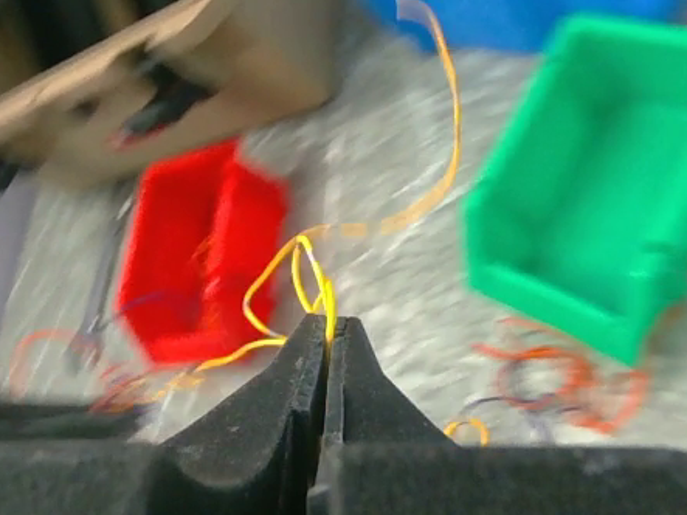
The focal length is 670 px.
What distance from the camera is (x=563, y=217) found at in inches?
17.77

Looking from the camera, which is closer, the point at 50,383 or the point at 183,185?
the point at 183,185

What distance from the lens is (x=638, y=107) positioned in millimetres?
445

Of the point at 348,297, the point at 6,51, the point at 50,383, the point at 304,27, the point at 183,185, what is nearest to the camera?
the point at 348,297

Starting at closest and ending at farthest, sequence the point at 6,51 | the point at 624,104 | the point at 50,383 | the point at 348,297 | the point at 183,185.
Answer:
the point at 624,104
the point at 348,297
the point at 183,185
the point at 50,383
the point at 6,51

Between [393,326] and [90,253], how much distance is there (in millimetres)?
428

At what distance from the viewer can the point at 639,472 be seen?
0.106 ft

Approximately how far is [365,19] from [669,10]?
29.6 centimetres

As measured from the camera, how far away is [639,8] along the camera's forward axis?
407 millimetres

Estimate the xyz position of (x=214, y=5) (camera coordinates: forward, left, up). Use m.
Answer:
(0.485, 0.093, 0.182)

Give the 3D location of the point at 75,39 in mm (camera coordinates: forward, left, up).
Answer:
(715, 286, 232)

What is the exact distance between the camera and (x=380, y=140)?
575 millimetres

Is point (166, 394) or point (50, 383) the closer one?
point (166, 394)

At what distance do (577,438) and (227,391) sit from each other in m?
0.30

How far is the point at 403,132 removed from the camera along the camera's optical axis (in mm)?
563

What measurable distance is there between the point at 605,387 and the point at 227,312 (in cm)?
28.0

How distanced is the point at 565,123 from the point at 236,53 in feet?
0.88

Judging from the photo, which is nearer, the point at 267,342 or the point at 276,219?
the point at 267,342

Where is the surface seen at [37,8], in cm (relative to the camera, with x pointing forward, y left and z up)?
(68.8, 31.4, 25.6)

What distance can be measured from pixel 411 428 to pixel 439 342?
1.310ft

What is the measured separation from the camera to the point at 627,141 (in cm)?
44.2

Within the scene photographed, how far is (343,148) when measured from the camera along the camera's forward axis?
1.964 feet

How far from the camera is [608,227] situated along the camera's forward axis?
43.1cm
